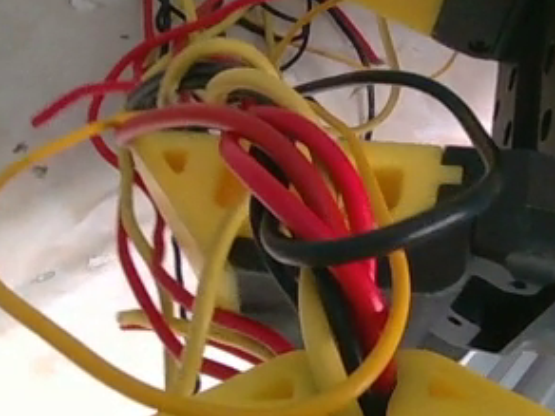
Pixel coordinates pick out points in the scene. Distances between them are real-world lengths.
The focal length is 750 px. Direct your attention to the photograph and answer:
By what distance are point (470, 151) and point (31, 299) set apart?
5.76 inches

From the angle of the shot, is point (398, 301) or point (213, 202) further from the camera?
point (213, 202)

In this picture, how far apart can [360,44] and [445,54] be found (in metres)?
0.060

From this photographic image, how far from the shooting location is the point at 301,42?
28.8 cm

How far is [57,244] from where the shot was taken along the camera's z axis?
0.226 metres

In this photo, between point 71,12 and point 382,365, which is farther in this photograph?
point 71,12

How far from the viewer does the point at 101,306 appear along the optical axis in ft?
0.760

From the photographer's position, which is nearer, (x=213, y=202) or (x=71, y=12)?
(x=213, y=202)

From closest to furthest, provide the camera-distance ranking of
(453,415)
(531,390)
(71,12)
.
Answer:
(453,415) → (71,12) → (531,390)

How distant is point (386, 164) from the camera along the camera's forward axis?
0.119m

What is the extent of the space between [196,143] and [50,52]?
118 mm

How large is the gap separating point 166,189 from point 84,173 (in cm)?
11.1

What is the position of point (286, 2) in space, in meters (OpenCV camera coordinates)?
(0.003, -0.078, 0.281)

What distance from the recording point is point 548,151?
13.2cm

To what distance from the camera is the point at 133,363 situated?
236mm

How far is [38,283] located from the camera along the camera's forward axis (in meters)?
0.222

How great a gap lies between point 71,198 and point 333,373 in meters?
0.167

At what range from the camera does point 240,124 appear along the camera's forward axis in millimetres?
91

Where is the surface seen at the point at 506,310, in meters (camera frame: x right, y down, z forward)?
(0.040, 0.018, 0.129)

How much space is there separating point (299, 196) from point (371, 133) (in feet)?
0.737

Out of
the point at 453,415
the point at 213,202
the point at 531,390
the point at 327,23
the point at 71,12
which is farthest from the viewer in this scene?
the point at 531,390

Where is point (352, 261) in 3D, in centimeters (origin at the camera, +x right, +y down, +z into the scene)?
(0.8, 0.5, 7.9)

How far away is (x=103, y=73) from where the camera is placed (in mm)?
240
